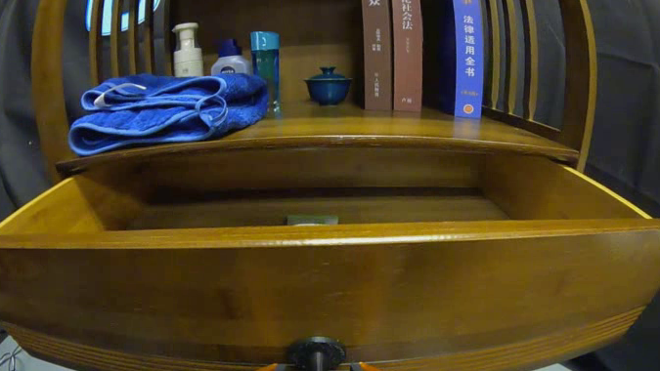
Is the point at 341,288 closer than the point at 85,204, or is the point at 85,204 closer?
the point at 341,288

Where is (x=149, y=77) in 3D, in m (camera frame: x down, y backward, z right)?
(-0.166, -0.333, -0.219)

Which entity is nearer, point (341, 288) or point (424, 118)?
point (341, 288)

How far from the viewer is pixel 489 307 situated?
12.5 cm

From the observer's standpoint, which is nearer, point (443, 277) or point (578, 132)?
point (443, 277)

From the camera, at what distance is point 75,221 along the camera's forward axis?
0.238 meters

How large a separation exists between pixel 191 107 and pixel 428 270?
23.7cm

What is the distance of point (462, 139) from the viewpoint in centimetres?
25.5

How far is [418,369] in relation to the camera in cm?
13.2

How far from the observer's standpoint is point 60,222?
0.214m

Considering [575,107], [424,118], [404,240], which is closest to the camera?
[404,240]

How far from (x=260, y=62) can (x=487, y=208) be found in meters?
0.375

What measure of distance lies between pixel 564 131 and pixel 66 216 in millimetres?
507

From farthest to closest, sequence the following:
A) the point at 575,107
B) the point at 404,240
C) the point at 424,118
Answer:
the point at 424,118 > the point at 575,107 > the point at 404,240

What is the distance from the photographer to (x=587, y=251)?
0.391 ft

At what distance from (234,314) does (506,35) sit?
478mm

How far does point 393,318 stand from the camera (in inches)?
4.92

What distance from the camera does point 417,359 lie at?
13.4cm

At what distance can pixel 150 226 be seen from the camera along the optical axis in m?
0.333

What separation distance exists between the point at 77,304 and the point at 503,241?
0.208m

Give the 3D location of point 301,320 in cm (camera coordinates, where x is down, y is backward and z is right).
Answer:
(6.5, -12.3, -1.2)

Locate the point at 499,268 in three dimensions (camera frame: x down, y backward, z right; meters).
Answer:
(0.038, -0.119, 0.073)

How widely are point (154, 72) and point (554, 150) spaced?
56.6 centimetres
